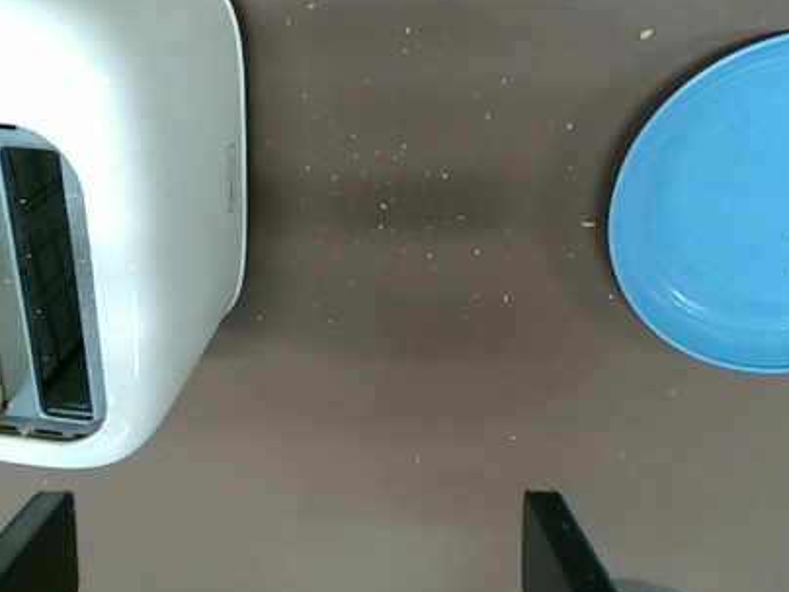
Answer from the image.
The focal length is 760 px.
As seen from the camera, a string stretched from the toaster at (x=73, y=65) to the gripper would run in which direction, right or left? right
If the toaster at (x=73, y=65) slid sideways at a constant speed, which way, left or right, would get it out of the photo sooner? left
